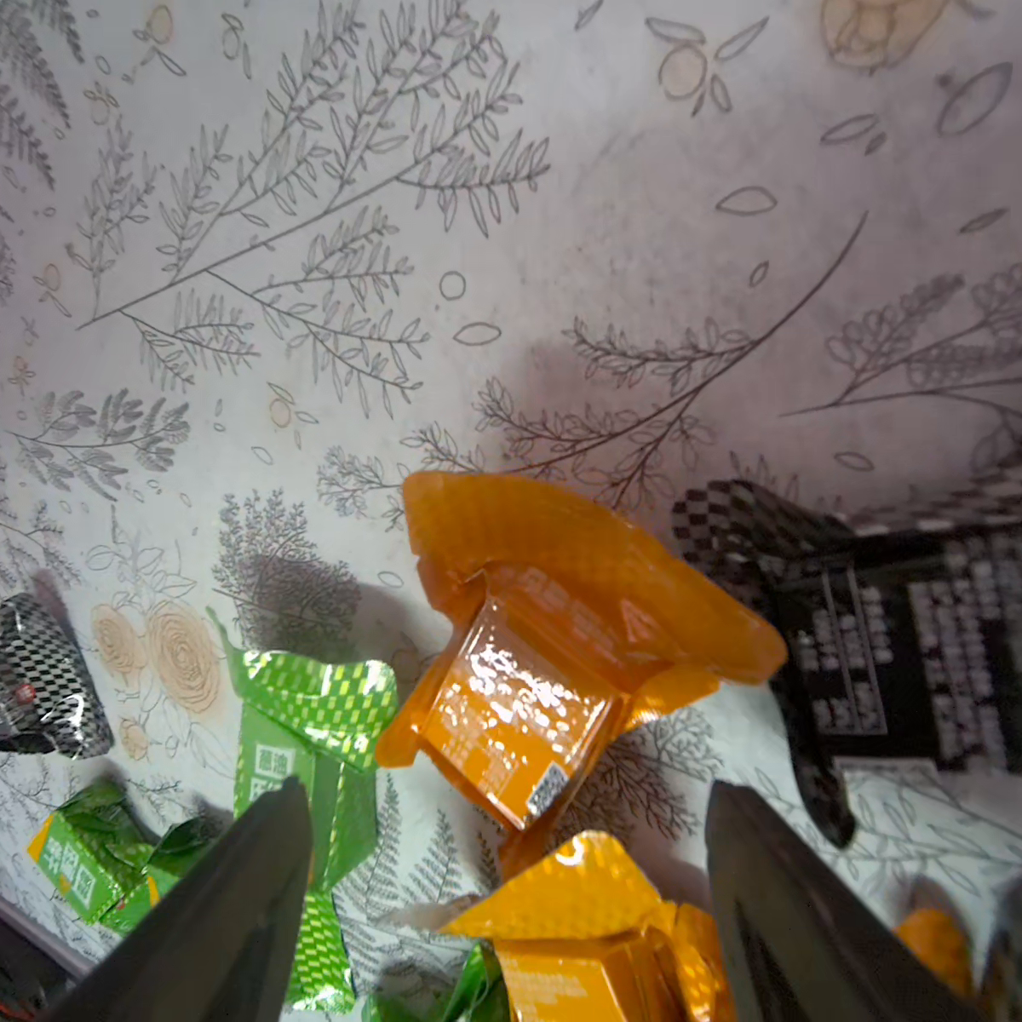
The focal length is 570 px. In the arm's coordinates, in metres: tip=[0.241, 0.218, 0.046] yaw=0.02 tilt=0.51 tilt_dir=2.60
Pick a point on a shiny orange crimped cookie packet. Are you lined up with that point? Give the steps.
Shiny orange crimped cookie packet: pixel (594, 636)
Going straight down, the gripper lands at: (558, 741)
Offset right in the image ≈ 0.005 m
Offset up in the image ≈ 0.021 m
Image right, in the arm's axes = (cos(yaw), sin(yaw)) = (cos(0.02), sin(0.02)) = (1.000, 0.020)
Image up, in the arm's axes = (-sin(yaw), cos(yaw)) = (-0.020, 1.000)
Move = offset right × image right + offset up × image up = 0.005 × (1.000, 0.020) + 0.021 × (-0.020, 1.000) = (0.005, 0.021) m
New position = tip + move = (0.241, 0.218) + (0.005, 0.021) = (0.246, 0.239) m
Distance to move = √(0.005² + 0.021²) = 0.022 m
Lined up (within 0.02 m)? 0.022 ≥ 0.02, so no
